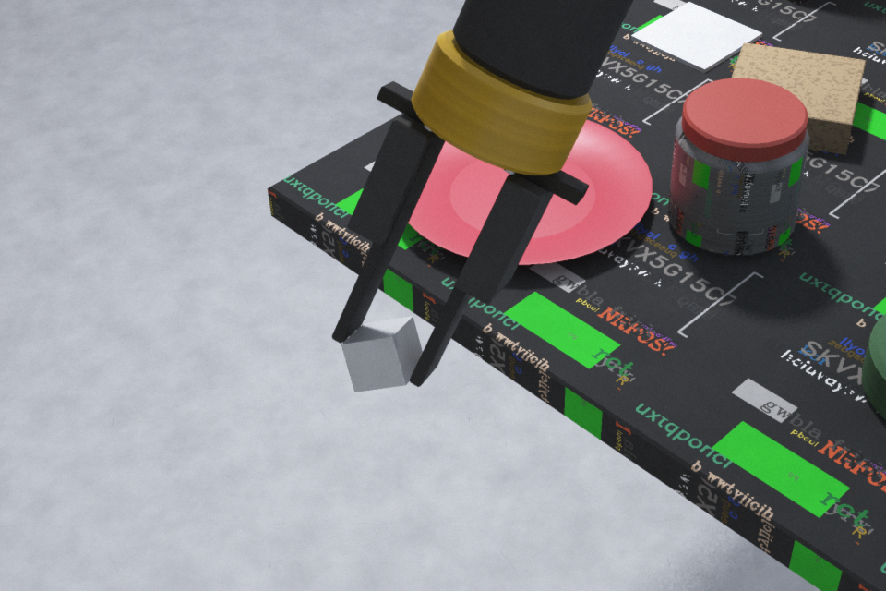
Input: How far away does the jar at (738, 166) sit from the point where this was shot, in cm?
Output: Approx. 88.6cm.
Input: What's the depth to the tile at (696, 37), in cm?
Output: Approx. 115.1cm.
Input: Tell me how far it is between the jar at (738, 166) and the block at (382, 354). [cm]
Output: Approx. 41.2cm.
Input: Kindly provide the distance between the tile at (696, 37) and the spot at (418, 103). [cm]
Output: Approx. 69.7cm.
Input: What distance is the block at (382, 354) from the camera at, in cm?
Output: Approx. 55.5cm.
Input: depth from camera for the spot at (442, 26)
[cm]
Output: Approx. 271.6cm.
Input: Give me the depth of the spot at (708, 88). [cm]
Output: Approx. 92.7cm.
